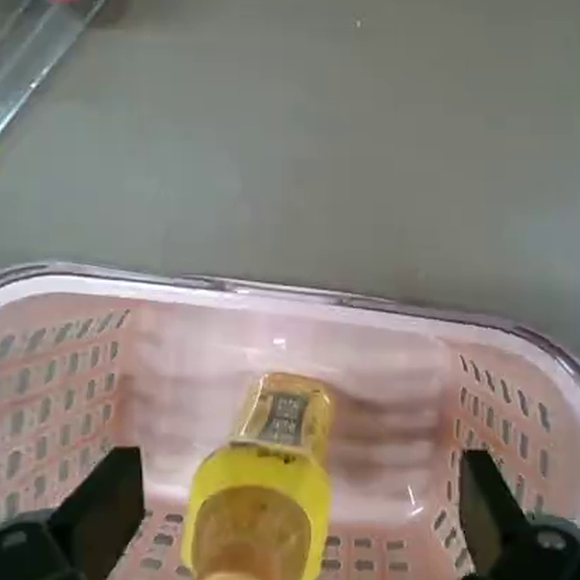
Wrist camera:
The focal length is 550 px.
**What's the distance between the gripper's fingertips and the yellow drink?
a. 130 mm
b. 74 mm**
b. 74 mm

